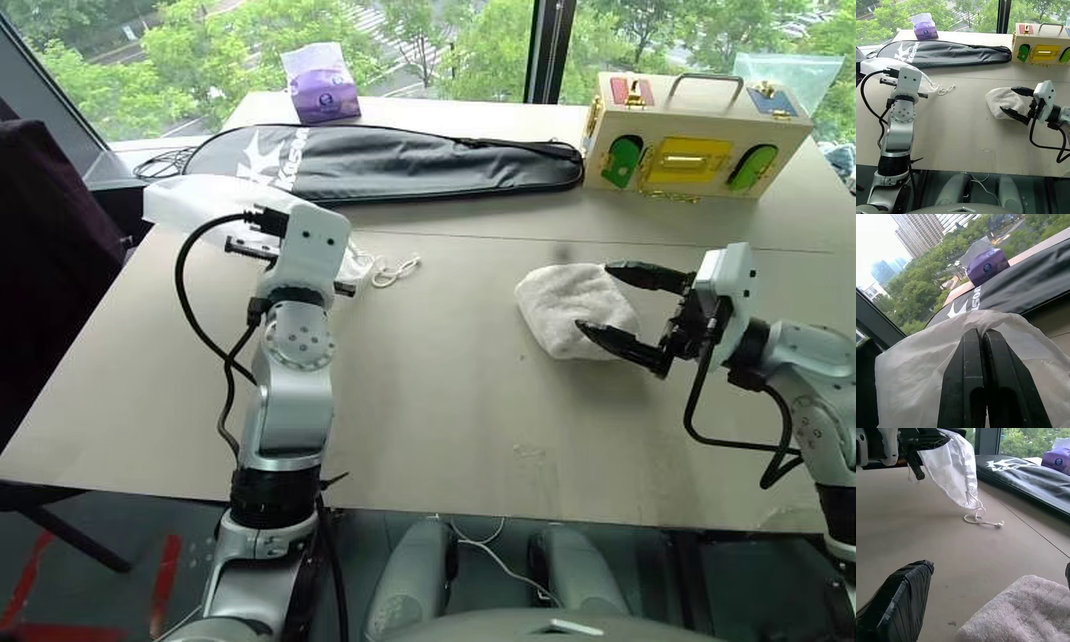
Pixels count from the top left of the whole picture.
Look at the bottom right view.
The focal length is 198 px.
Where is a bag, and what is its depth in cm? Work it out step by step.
Pixel: (953, 466)
Edge pixels: (939, 486), (974, 452)
Apparent size = √((974 − 939)² + (486 − 452)²) = 49 px
True size ≈ 9.4 cm
Distance = focal length × true size / apparent size = 198 × 9.4 / 49 = 38.0 cm
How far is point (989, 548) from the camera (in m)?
0.32
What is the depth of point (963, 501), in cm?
39.0
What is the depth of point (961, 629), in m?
0.17
